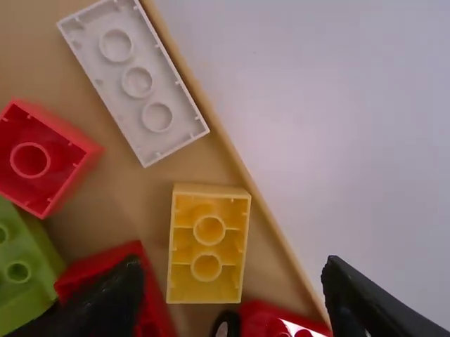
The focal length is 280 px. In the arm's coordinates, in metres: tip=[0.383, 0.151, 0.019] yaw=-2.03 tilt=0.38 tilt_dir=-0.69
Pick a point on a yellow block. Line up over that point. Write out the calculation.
Yellow block: pixel (207, 243)
Spot straight below the gripper: (228, 249)
Error right in the image: about -0.008 m
Error up in the image: about 0.005 m
Image right, in the arm's axes = (cos(yaw), sin(yaw)) = (cos(-2.03), sin(-2.03)) = (-0.443, -0.896)
Image up, in the arm's axes = (-sin(yaw), cos(yaw)) = (0.896, -0.443)
Move = error right * image right + error up * image up = -0.008 * (-0.443, -0.896) + 0.005 * (0.896, -0.443) = (0.008, 0.005) m
Target = tip + move = (0.383, 0.151) + (0.008, 0.005) = (0.391, 0.156) m
Distance to move = sqrt(0.008^2 + 0.005^2) = 0.009 m
Lined up already (within 0.02 m)? 0.009 < 0.02, so yes
